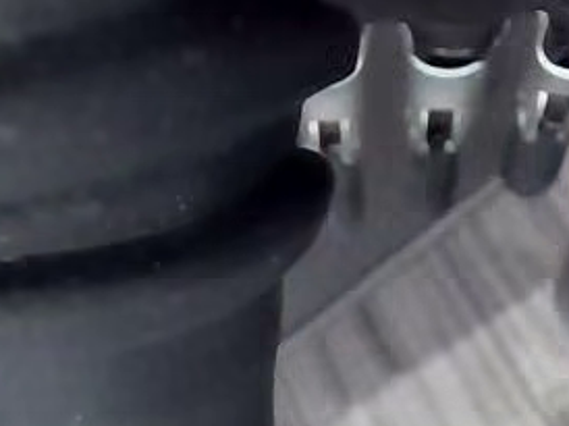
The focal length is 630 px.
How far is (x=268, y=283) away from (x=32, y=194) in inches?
1.02

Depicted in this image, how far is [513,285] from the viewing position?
613mm

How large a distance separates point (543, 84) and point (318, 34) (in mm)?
61

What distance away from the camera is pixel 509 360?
59.8 cm

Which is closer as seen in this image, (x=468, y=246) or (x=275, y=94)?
(x=275, y=94)

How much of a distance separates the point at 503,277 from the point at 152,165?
0.614 metres

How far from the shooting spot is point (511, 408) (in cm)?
58.5

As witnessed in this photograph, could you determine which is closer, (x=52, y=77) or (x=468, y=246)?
(x=52, y=77)

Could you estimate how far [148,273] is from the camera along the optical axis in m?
0.064

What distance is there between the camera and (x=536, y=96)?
0.110 m

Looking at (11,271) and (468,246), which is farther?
(468,246)

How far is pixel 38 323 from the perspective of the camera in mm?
65

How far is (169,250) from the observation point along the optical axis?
0.213ft

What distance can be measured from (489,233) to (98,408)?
2.027 ft

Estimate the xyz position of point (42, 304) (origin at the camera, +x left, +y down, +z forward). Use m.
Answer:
(0.023, 0.009, 0.064)

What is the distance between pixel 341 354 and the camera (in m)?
0.731

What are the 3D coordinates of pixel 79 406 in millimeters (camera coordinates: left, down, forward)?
(22, 21, 71)

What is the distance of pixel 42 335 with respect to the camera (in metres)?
0.065

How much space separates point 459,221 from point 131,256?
0.636m

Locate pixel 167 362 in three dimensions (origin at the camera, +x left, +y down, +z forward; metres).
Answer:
(0.013, 0.017, 0.071)
